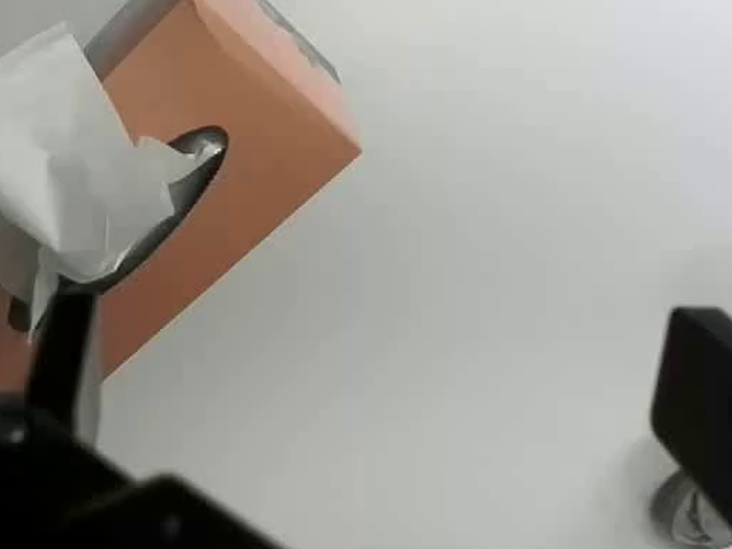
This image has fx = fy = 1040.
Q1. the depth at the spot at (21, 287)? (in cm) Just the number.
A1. 51.2

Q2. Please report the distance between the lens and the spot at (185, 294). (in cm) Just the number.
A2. 53.2

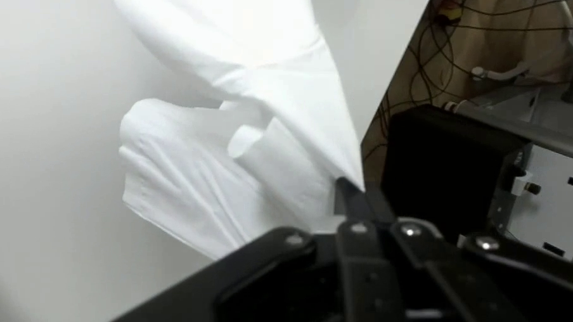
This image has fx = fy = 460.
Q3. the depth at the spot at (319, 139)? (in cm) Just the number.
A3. 16.5

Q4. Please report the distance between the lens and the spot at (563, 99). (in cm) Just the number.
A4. 224.4

